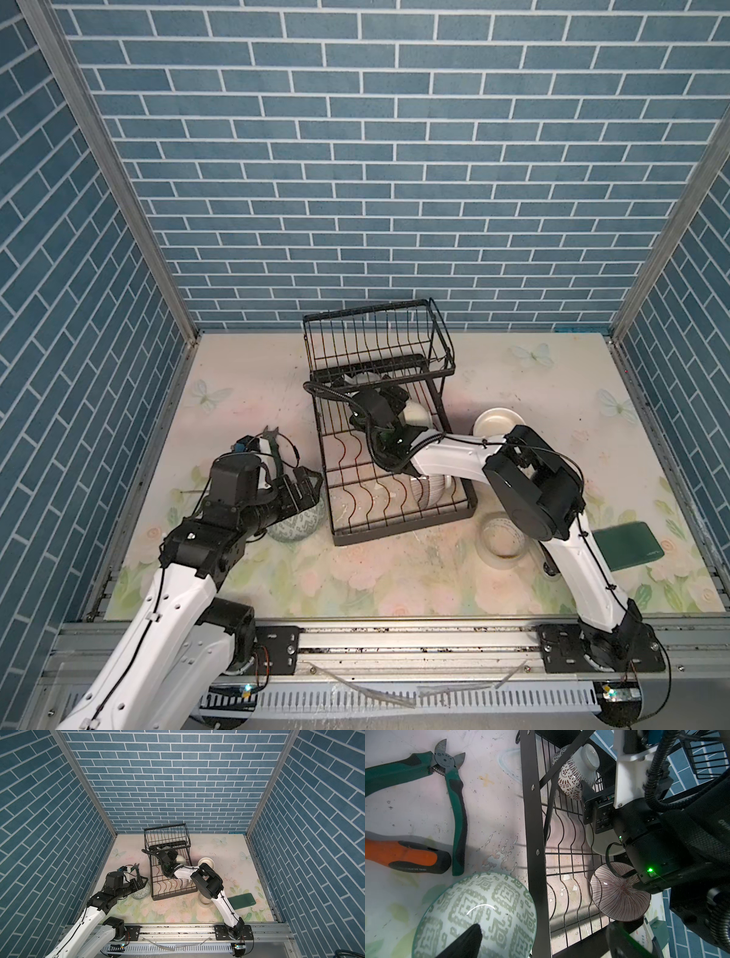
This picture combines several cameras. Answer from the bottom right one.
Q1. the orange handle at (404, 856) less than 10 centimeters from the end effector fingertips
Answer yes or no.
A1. No

